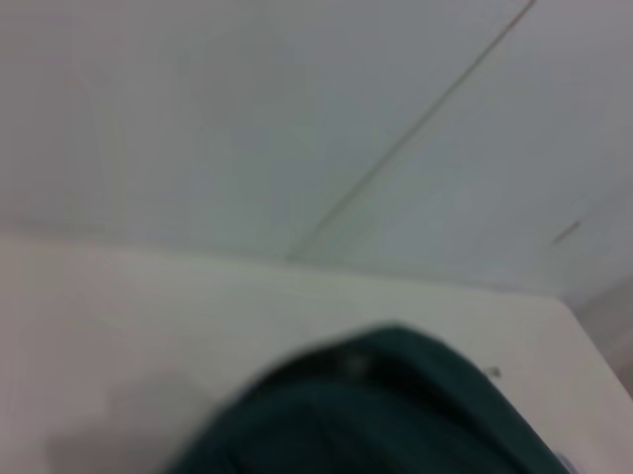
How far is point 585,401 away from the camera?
2.667 ft

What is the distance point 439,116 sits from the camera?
48.1 cm

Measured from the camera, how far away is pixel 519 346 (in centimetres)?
79.7

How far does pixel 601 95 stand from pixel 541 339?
1.378 ft

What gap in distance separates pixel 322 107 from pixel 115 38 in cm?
15.1

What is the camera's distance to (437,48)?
42.2 centimetres

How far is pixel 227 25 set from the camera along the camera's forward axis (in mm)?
349

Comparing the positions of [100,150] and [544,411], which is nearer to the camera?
[100,150]

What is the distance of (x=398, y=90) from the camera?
0.440m

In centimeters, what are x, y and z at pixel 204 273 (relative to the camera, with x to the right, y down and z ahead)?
(-8.9, 2.8, 50.4)

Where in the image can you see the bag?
(396, 416)

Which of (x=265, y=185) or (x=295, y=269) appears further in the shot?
(x=295, y=269)

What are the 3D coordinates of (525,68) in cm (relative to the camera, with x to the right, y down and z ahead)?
(16.7, -13.3, 47.2)

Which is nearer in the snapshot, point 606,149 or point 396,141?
point 396,141

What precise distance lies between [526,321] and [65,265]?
65.6cm

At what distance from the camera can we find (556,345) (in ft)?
2.865

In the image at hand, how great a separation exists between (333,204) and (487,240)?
25.1 cm

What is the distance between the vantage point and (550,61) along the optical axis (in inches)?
18.75
